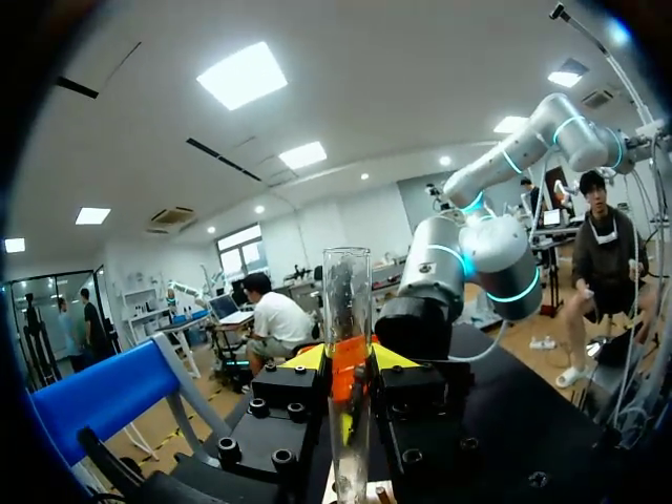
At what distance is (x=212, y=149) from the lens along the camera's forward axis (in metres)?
1.987

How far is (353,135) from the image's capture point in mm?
2777

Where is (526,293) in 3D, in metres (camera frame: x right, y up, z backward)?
(0.271, -0.046, -0.255)

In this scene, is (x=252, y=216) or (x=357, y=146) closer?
(x=357, y=146)

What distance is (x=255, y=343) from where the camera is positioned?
162.5 centimetres

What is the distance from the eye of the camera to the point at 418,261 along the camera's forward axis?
1.028ft

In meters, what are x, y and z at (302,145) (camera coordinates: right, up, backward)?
(-0.601, 1.594, -2.685)

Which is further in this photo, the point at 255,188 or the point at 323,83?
the point at 255,188

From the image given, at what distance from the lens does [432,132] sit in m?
3.015

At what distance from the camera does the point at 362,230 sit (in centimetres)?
520.0

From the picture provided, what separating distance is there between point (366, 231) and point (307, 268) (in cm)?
166.2

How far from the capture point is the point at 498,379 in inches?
12.74

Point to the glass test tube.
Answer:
(348, 305)

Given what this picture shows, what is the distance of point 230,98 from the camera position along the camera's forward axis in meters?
1.285

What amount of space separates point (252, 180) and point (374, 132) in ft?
6.669

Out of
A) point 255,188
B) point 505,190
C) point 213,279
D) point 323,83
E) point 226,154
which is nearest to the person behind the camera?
point 323,83

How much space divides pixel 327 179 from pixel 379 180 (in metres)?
1.417

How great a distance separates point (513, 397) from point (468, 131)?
4232mm
